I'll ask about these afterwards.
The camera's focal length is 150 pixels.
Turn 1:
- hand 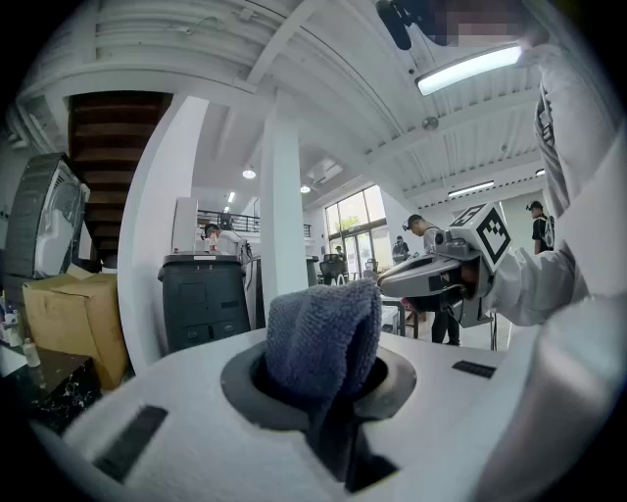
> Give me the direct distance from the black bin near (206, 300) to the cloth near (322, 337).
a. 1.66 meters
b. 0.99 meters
b
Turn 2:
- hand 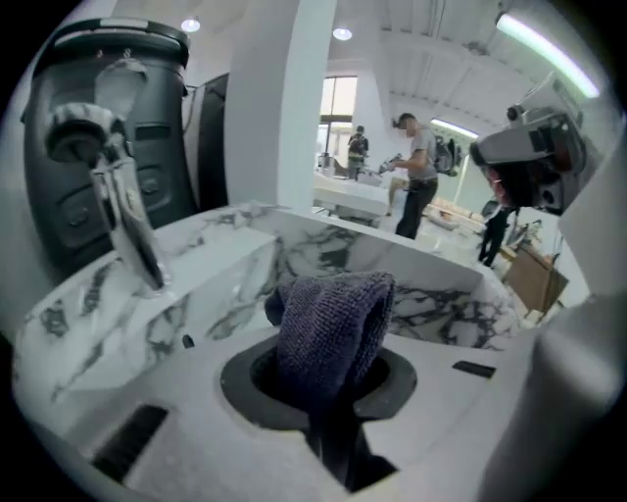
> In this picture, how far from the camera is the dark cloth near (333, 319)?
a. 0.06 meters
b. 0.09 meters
a
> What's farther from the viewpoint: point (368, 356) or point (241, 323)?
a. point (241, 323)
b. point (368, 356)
a
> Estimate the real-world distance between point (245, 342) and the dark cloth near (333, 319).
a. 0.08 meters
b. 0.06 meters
b
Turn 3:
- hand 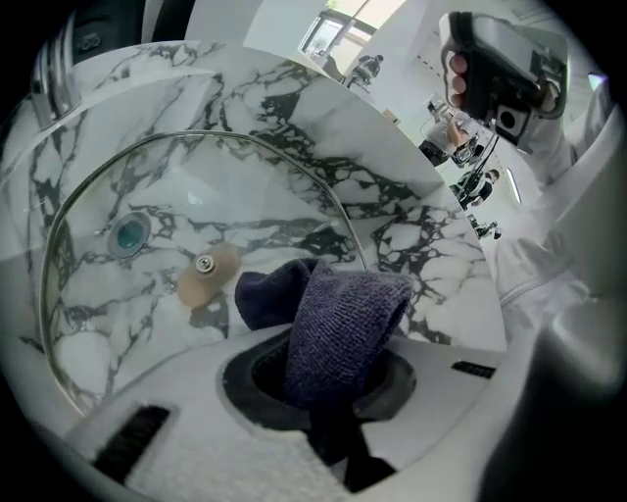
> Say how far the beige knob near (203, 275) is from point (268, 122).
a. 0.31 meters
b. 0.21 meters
b
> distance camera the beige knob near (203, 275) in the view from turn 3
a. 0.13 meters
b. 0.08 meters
a
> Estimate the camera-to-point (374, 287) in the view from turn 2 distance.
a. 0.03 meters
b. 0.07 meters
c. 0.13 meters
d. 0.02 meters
b
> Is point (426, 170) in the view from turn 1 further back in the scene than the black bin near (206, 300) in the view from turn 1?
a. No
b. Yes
b
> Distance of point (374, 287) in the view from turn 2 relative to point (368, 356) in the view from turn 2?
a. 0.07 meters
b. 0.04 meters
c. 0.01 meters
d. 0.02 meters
b
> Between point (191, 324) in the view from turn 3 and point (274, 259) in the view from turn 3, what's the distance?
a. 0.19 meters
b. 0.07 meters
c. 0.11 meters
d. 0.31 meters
c
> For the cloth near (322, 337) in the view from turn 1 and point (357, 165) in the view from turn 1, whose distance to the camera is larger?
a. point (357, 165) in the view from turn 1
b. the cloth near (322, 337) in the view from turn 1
a
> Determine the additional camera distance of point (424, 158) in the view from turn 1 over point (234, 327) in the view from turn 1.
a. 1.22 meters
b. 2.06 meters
a
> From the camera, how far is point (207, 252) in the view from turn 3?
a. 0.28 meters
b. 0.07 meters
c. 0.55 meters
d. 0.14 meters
d
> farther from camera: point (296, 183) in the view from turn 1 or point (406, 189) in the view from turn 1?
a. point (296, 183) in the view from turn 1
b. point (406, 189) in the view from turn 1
b
